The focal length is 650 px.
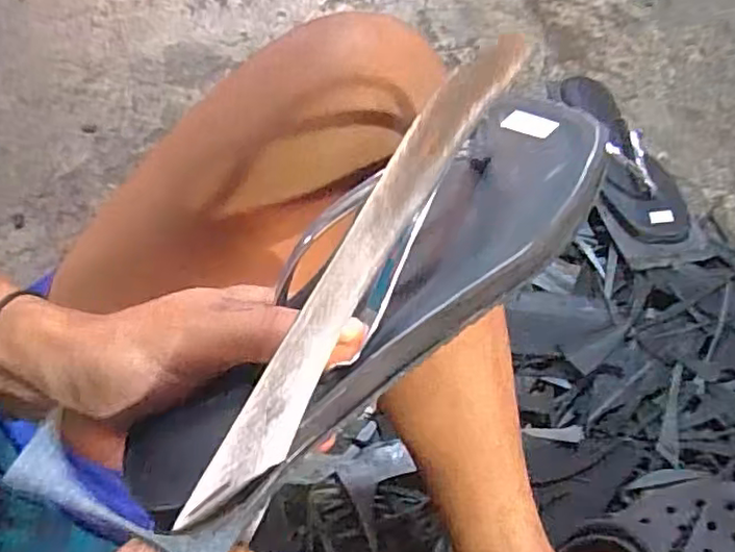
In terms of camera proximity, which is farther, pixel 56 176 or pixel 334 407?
pixel 56 176

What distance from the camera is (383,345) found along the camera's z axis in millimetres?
228

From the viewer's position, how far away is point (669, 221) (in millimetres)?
685

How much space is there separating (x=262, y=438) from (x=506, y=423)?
0.223 meters

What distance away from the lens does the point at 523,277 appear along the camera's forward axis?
24.3 cm

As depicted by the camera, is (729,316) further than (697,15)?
No

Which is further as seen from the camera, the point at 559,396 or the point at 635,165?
the point at 635,165

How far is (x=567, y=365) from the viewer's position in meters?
0.608

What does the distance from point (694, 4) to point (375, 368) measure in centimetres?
87.0

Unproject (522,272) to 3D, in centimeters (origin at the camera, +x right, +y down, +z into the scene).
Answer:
(5.8, -0.1, 24.3)

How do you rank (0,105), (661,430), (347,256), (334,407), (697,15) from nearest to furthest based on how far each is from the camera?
(347,256) → (334,407) → (661,430) → (0,105) → (697,15)

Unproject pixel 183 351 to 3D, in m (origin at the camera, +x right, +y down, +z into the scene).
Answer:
(-0.064, 0.026, 0.226)

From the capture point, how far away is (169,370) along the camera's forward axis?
0.226 m

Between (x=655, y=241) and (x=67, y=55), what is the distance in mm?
709

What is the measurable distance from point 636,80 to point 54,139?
699 mm

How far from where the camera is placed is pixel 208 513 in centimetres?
20.1

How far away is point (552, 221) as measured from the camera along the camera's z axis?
0.250 metres

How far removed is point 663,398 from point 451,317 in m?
0.449

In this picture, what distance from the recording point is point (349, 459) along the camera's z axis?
557 millimetres

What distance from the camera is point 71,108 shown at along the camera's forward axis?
75.1cm

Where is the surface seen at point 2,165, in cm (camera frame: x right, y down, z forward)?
(-39.6, -12.0, 70.6)

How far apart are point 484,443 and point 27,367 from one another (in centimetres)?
25.0

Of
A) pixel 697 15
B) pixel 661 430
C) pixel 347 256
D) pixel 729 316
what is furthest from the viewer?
pixel 697 15
